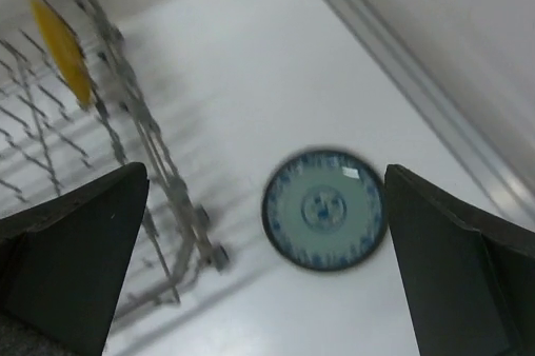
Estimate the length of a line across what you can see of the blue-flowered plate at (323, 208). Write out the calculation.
Real size ≈ 14.1 cm
Edges: (324, 150), (324, 270)
Size in the image = 270 − 150 = 120 px
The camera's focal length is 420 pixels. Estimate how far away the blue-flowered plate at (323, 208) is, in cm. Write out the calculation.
Depth = focal length × real size ÷ size in the image = 420 × 14.1 ÷ 120 = 49.4 cm
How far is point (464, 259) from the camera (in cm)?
8.4
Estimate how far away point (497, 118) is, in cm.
51.0
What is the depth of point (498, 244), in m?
0.077
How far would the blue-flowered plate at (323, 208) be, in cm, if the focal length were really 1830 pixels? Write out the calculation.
Depth = focal length × real size ÷ size in the image = 1830 × 14.1 ÷ 120 = 215.0 cm
